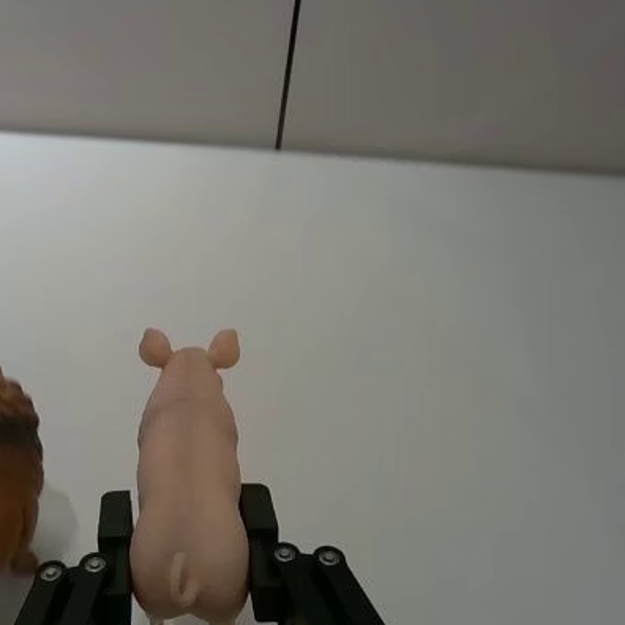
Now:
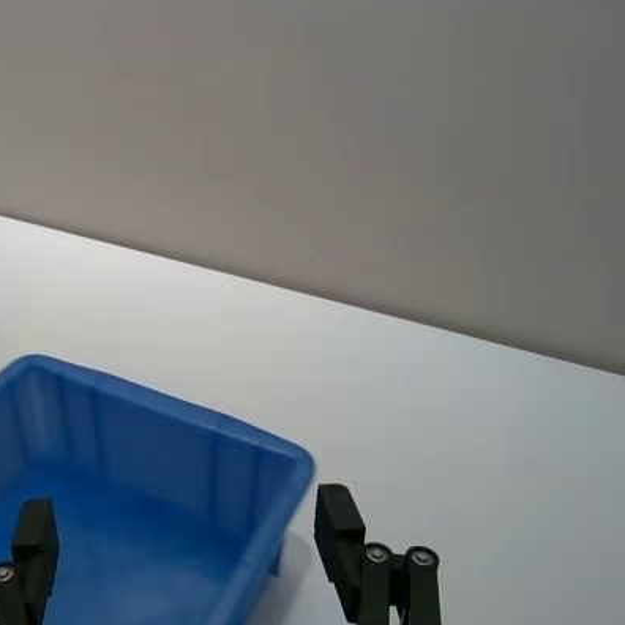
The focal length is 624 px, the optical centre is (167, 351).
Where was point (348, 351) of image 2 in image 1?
[3, 170]
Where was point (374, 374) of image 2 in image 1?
[30, 186]
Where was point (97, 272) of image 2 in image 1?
out of view
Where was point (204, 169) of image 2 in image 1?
out of view
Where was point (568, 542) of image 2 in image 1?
[206, 282]
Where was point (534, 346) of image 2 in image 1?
[185, 140]
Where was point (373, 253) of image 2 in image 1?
[14, 69]
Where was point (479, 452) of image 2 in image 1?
[129, 230]
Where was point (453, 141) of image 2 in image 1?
out of view
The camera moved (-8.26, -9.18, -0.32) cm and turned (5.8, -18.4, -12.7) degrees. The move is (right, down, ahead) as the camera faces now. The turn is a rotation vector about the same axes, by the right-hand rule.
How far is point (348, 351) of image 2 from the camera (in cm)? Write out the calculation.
Match in image 1: (3, 170)
Lens distortion: small
Without the rotation = (3, 170) rotated by (-5.8, 18.4, 12.7) degrees = (242, 232)
Shift in y = 232 - 351 = -119 px
Pixels from centre = 232 - 351 = -119 px
Depth = (focal length · move down - pixels from centre · move ahead) / shift = (624 · (-9.18) - (-119) · (-0.32)) / (-119) = (-5728.32 - 38.08) / (-119) = -5766.4 / (-119) = 48.5 cm
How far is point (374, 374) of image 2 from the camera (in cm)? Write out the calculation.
Match in image 1: (30, 186)
Lens distortion: small
Without the rotation = (30, 186) rotated by (-5.8, 18.4, 12.7) degrees = (264, 250)
Shift in y = 250 - 374 = -124 px
Pixels from centre = 250 - 351 = -101 px
Depth = (focal length · move down - pixels from centre · move ahead) / shift = (624 · (-9.18) - (-101) · (-0.32)) / (-124) = (-5728.32 - 32.32) / (-124) = -5760.64 / (-124) = 46.5 cm
